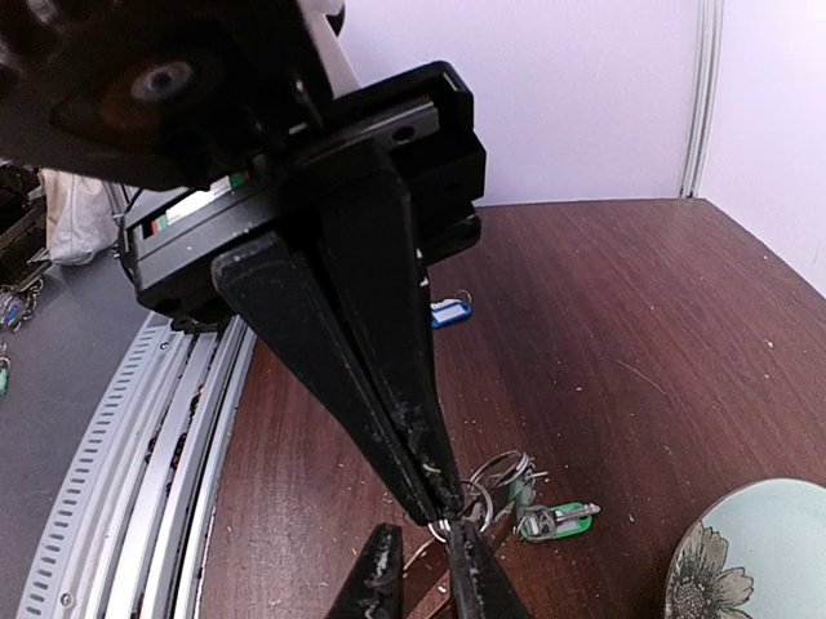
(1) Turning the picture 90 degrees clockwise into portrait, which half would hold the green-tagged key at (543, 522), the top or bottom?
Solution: bottom
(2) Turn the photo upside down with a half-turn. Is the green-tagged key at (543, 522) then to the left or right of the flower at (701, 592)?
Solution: right
